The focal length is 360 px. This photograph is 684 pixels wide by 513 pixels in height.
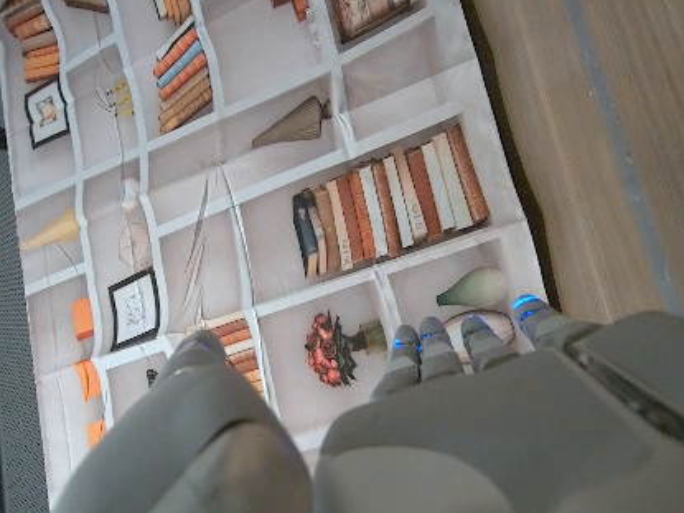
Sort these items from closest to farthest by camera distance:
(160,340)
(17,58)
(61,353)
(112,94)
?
(160,340) < (61,353) < (112,94) < (17,58)

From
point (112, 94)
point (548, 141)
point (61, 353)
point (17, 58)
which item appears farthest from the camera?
point (17, 58)

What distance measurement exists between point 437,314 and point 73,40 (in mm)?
815

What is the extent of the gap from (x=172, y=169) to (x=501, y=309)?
0.55 meters

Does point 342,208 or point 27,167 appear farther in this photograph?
point 27,167

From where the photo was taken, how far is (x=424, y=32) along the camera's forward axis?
53.4cm

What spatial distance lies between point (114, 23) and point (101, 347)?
21.05 inches

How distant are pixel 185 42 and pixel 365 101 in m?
0.35

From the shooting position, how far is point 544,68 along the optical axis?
34.1cm

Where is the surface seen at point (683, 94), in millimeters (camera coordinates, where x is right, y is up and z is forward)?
(169, 73, 185)

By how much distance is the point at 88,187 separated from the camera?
0.67 m

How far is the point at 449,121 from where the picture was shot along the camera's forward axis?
50.0 centimetres

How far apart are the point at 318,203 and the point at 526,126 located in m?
0.28

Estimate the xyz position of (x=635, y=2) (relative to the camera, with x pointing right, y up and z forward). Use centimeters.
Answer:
(15.9, 12.6, 20.7)

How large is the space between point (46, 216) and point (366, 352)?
0.64m

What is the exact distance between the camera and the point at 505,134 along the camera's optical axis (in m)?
0.48

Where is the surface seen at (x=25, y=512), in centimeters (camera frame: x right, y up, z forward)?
(-99.1, -73.8, 110.2)

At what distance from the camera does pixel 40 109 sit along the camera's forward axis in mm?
729

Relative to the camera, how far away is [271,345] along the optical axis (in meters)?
0.53

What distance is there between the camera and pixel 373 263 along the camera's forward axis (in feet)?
1.62

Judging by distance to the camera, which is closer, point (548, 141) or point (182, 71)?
point (548, 141)

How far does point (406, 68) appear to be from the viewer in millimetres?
534

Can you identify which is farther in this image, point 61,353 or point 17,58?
point 17,58
